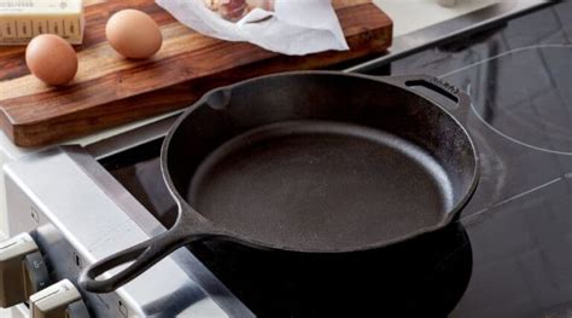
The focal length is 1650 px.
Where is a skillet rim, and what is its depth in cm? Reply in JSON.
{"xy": [260, 244], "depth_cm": 143.7}
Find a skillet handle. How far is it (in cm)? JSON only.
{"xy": [144, 254], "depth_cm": 140.8}
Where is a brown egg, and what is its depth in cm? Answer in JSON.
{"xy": [133, 34], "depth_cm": 176.4}
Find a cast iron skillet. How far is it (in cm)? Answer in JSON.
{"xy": [308, 166], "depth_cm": 166.1}
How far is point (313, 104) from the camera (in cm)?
172.0
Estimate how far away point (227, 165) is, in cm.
166.1
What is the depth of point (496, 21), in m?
1.982
